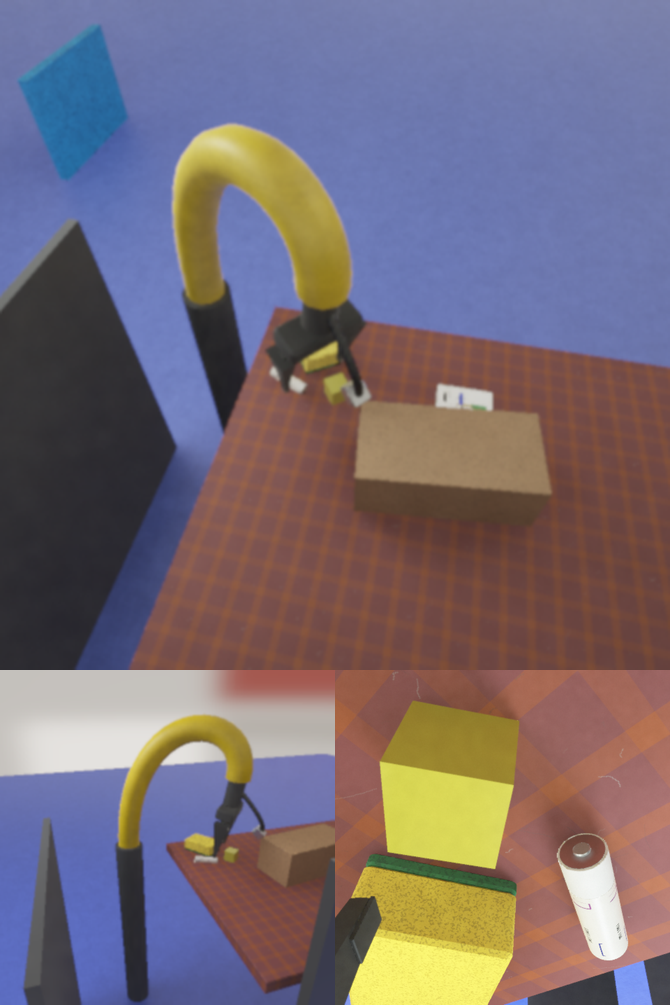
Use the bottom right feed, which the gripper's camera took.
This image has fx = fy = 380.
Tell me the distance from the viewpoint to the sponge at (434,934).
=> Around 138 mm.
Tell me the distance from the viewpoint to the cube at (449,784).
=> Around 90 mm.
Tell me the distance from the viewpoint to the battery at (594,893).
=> Around 137 mm.
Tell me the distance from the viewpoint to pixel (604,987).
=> Around 353 mm.
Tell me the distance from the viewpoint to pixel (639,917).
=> Around 177 mm.
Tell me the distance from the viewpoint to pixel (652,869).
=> Around 152 mm.
